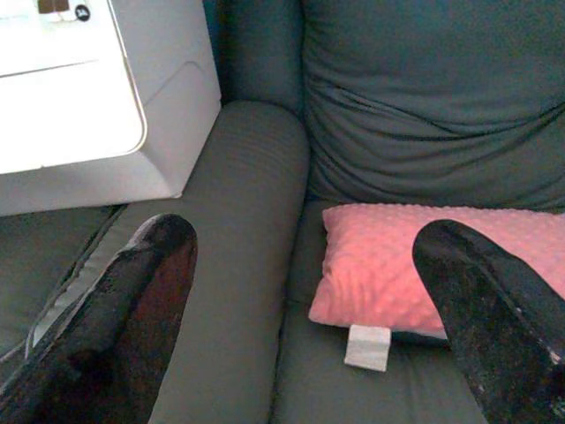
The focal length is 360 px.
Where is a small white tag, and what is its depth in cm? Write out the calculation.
Pixel: (367, 346)
Edges: (347, 344), (389, 351)
Apparent size = √((389 − 347)² + (351 − 344)²) = 43 px
Actual size ≈ 4.5 cm
Distance from the camera = focal length × actual size ÷ apparent size = 360 × 4.5 ÷ 43 = 37.7 cm
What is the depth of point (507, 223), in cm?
45.5
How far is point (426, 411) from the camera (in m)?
0.371
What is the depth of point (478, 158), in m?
0.600
